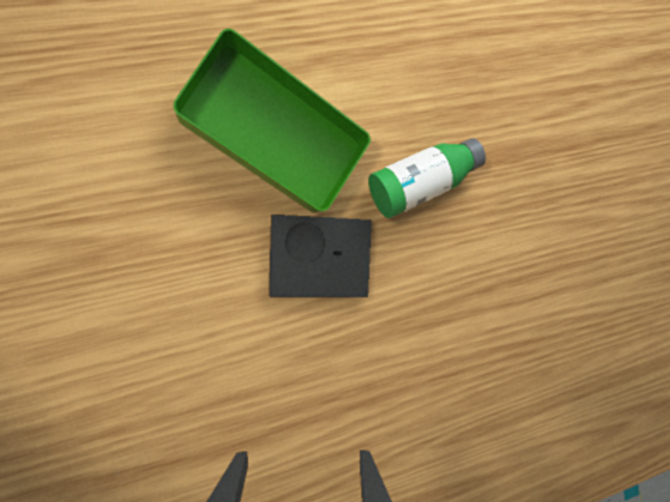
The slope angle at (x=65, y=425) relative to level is 0°.
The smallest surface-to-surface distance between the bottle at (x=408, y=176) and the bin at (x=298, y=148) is 0.018 metres.
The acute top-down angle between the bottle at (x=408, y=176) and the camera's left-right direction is 24°.
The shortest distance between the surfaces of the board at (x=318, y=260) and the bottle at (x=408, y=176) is 0.013 metres.
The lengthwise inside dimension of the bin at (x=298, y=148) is 0.147 metres.
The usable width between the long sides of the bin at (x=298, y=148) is 0.080 metres.
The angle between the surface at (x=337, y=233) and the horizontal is 0°.
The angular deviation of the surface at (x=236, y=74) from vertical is 90°.
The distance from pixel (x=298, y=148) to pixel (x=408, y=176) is 0.105 metres.
